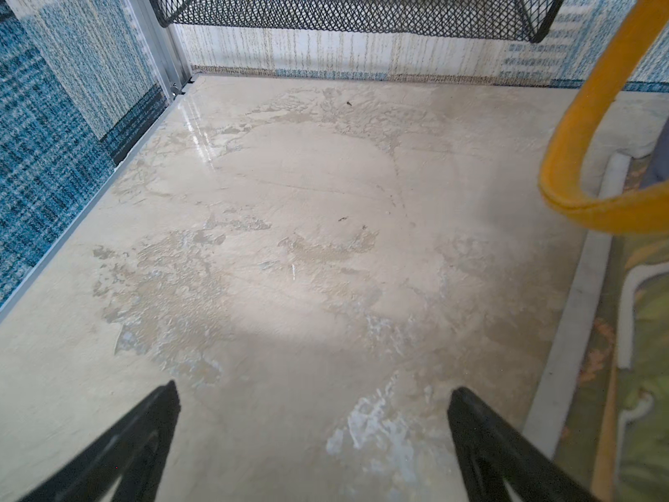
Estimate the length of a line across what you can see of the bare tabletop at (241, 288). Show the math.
Physical size ≈ 37.3 cm
Endpoints: (27, 288), (568, 288)
Size in the image = 568 - 27 = 541 px
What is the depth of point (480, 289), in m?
0.184
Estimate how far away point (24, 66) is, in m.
0.250
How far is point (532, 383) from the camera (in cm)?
15.1
